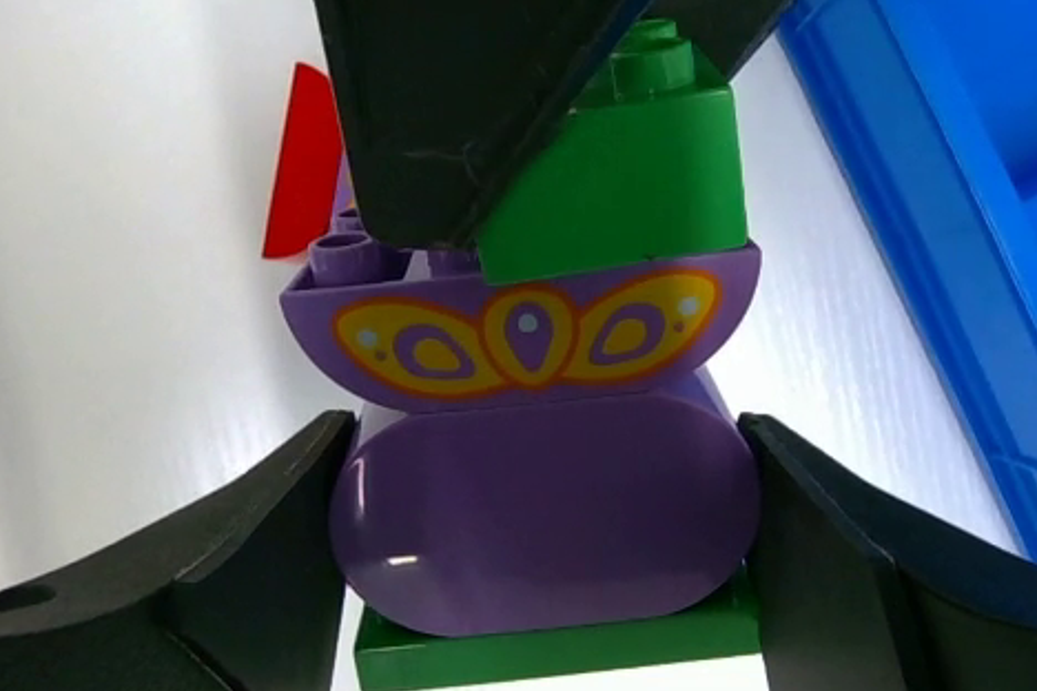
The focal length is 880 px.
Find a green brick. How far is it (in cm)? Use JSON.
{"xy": [399, 661], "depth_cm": 12.9}
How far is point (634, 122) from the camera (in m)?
0.094
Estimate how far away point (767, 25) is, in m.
0.116
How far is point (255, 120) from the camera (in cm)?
30.2
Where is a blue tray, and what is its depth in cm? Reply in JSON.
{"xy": [1029, 76], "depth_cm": 30.6}
